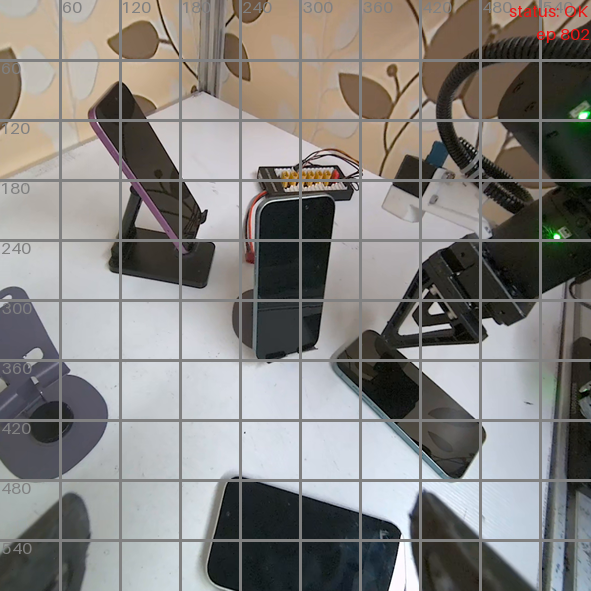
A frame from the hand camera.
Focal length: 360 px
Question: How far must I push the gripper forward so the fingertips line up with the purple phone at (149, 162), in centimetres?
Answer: 30.4 centimeters

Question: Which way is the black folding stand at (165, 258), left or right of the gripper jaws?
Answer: left

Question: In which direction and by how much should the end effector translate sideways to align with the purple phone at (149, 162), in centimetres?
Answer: left 9.3 centimeters

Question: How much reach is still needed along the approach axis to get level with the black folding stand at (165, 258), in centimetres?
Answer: 35.2 centimeters

